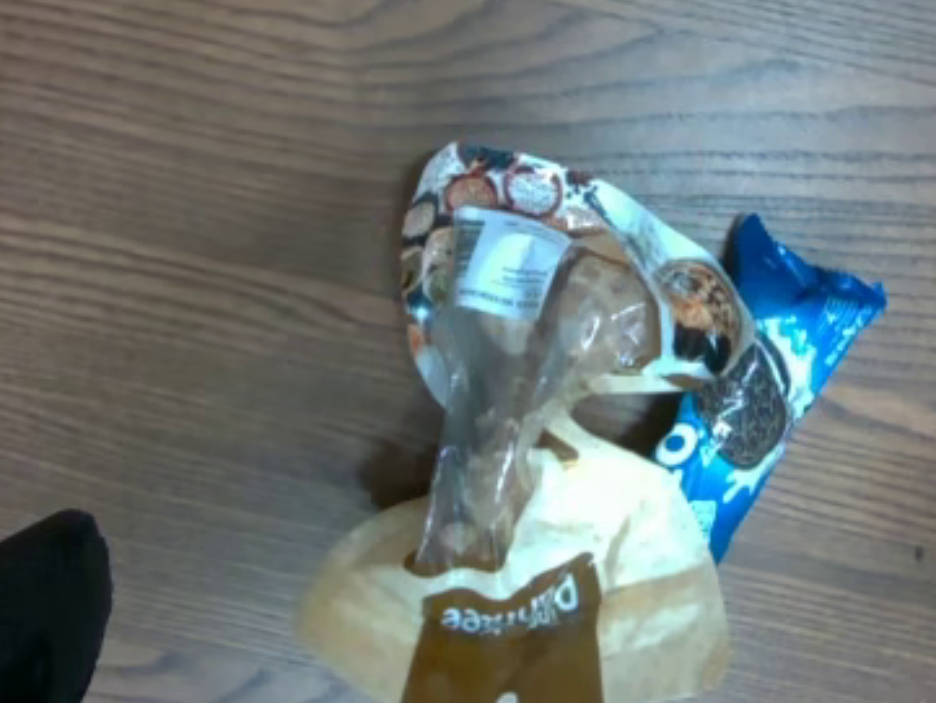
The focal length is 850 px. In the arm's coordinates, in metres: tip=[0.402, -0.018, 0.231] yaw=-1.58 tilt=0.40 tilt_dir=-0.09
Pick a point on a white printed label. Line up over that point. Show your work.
White printed label: pixel (512, 247)
Going straight down, the gripper lands at: (519, 333)
Gap right in the picture ≈ -0.003 m
Gap up in the picture ≈ 0.029 m
Picture right, in the arm's axes = (cos(yaw), sin(yaw)) = (cos(-1.58), sin(-1.58)) = (-0.009, -1.000)
Picture up, in the arm's axes = (-sin(yaw), cos(yaw)) = (1.000, -0.009)
Move = gap right · picture right + gap up · picture up = -0.003 · (-0.009, -1.000) + 0.029 · (1.000, -0.009) = (0.029, 0.003) m
Target = tip + move = (0.402, -0.018) + (0.029, 0.003) = (0.431, -0.015) m
Distance to move = √(0.029² + 0.003²) = 0.029 m
Already lined up (within 0.02 m)? 0.029 ≥ 0.02, so no
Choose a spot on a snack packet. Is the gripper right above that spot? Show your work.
Snack packet: pixel (512, 608)
Going straight down, the gripper lands at: (519, 333)
Gap right in the picture ≈ -0.002 m
Gap up in the picture ≈ -0.095 m
Picture right, in the arm's axes = (cos(yaw), sin(yaw)) = (cos(-1.58), sin(-1.58)) = (-0.009, -1.000)
Picture up, in the arm's axes = (-sin(yaw), cos(yaw)) = (1.000, -0.009)
Move = gap right · picture right + gap up · picture up = -0.002 · (-0.009, -1.000) + (-0.095) · (1.000, -0.009) = (-0.095, 0.003) m
Target = tip + move = (0.402, -0.018) + (-0.095, 0.003) = (0.307, -0.015) m
Distance to move = √((-0.095)² + 0.003²) = 0.095 m
Lined up (within 0.02 m)? 0.095 ≥ 0.02, so no
